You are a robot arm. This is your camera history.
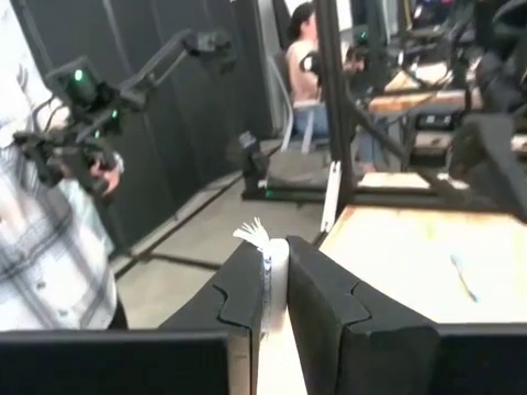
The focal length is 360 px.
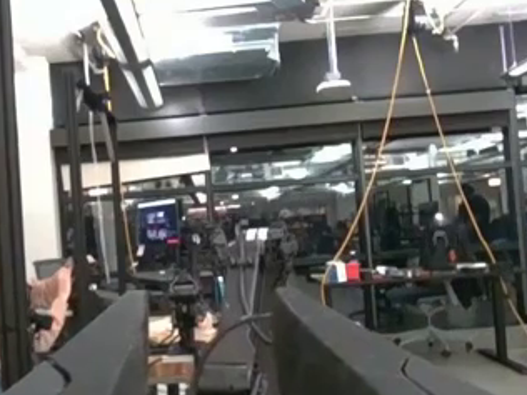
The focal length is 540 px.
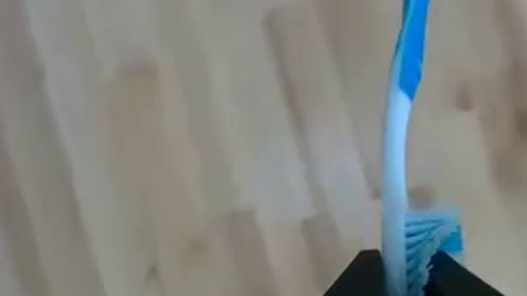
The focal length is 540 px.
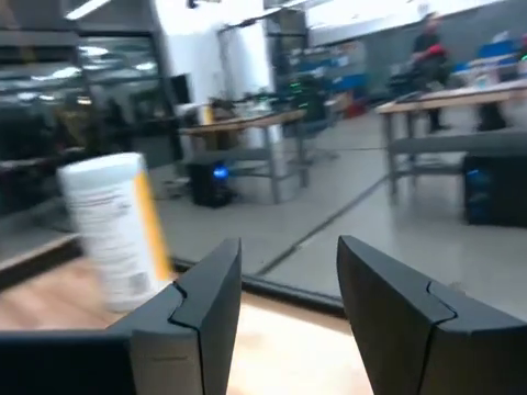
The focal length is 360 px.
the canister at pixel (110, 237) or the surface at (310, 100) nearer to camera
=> The canister at pixel (110, 237) is closer to the camera.
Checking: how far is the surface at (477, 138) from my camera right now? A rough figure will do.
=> The camera is 236 cm from the surface at (477, 138).
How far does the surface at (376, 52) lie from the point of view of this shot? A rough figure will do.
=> About 480 cm from the camera.
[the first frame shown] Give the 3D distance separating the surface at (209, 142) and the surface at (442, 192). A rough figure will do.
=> I get 274 cm.
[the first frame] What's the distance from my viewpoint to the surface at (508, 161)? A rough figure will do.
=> Depth: 24 cm.
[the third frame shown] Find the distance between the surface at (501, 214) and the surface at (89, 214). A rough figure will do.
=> About 32 cm apart.
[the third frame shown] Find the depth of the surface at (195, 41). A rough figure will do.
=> I'd estimate 43 cm.
